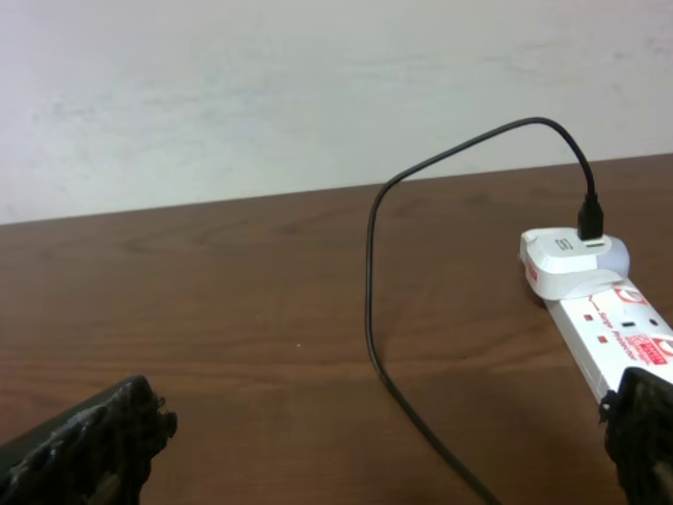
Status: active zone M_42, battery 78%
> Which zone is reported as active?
M_42
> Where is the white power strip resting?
The power strip is on the brown wooden surface.
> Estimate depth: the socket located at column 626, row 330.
28.3 cm.
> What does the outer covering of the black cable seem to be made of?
Rubber or soft plastic
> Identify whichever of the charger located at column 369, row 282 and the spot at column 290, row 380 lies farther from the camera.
The charger located at column 369, row 282.
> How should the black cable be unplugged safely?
Grip the connector, don't yank the cord
